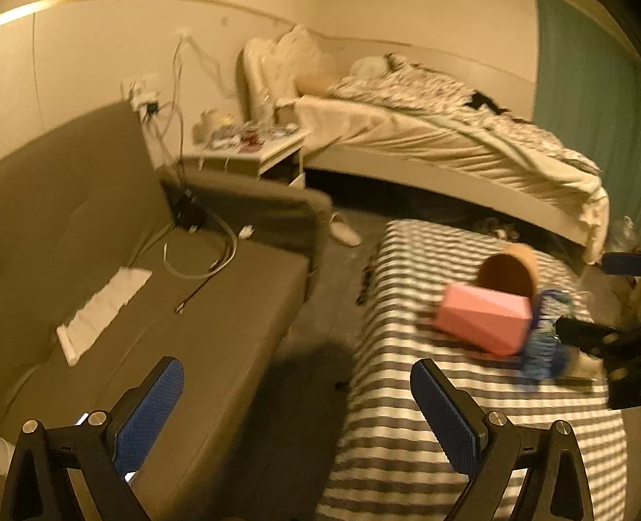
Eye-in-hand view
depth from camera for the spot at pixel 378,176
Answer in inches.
The spot at pixel 378,176 sits about 51.1 inches away.
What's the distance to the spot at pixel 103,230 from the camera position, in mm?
It's about 555 millimetres away.
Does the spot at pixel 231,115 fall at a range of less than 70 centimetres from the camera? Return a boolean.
False
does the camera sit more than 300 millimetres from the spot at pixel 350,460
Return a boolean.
False
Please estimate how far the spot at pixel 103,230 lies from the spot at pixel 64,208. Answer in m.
approx 0.137 metres
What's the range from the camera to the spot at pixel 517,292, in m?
It's about 0.270 metres away.
